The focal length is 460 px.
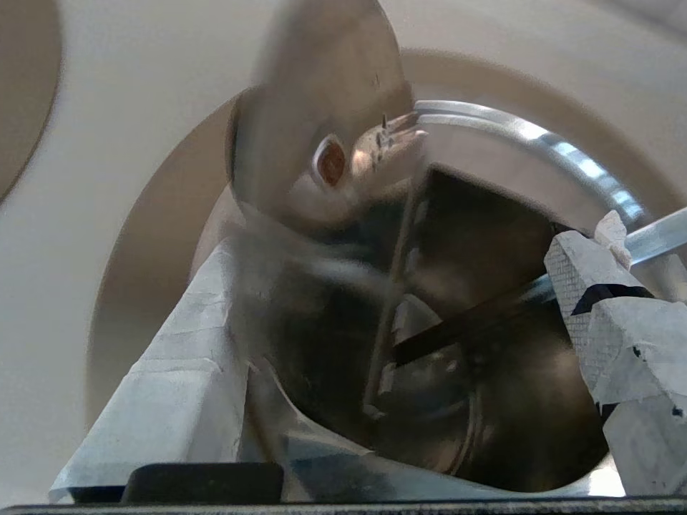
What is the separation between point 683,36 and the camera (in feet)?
0.910

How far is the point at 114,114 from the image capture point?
21.3 centimetres

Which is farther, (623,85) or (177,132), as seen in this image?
(623,85)

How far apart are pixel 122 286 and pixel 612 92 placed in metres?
0.294

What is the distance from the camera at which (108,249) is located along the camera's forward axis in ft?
0.627

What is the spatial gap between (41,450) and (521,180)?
9.32 inches

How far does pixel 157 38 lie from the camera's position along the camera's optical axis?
230 millimetres

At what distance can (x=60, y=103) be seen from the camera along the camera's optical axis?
210 mm

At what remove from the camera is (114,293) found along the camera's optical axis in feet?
0.588

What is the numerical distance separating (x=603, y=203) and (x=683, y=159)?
79 millimetres

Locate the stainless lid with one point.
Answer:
(319,144)

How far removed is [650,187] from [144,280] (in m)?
0.265

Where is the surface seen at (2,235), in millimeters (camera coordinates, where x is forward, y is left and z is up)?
(186, 132, 9)

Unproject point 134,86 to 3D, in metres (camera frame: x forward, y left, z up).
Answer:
(0.219, 0.096, 0.079)

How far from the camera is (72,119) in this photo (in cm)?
20.8

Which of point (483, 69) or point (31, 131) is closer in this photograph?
point (31, 131)

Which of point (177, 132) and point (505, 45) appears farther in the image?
point (505, 45)

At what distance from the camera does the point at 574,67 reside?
279mm

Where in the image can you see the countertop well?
(484,400)
